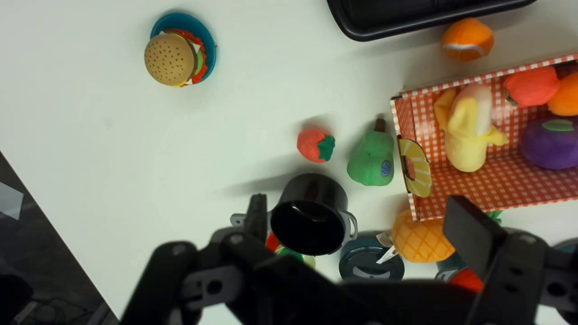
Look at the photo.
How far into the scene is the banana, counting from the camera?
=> ~415 millimetres
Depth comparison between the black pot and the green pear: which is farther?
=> The black pot
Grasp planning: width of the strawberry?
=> ~55 millimetres
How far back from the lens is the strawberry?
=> ~479 millimetres
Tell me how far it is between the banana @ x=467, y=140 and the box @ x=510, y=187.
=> ~96 millimetres
